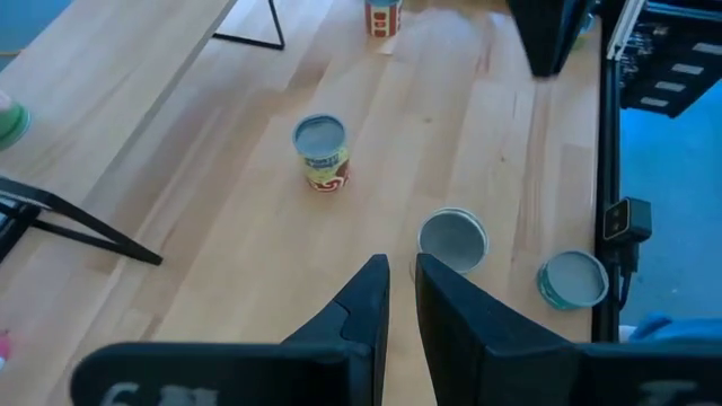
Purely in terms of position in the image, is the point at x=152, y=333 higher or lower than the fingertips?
lower
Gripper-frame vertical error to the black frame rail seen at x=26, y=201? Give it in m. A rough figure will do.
0.04 down
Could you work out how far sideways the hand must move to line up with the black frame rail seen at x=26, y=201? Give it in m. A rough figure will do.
0.30 to the left
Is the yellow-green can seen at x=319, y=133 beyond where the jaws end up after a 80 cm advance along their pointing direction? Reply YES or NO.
NO
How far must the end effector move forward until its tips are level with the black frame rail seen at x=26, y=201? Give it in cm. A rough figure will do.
19
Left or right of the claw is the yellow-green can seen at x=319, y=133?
left
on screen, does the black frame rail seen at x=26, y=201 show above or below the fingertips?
above
